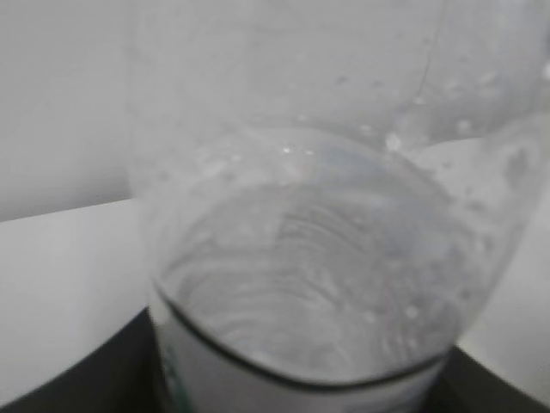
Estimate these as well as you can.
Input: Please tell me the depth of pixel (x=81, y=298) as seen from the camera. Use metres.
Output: 0.209
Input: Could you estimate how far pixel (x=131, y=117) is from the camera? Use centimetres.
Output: 28.0
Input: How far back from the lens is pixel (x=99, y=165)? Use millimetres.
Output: 284
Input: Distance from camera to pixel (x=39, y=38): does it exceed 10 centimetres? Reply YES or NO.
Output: YES
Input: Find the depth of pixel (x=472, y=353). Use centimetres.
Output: 9.4
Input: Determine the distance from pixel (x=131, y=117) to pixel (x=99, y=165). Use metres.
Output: 0.039
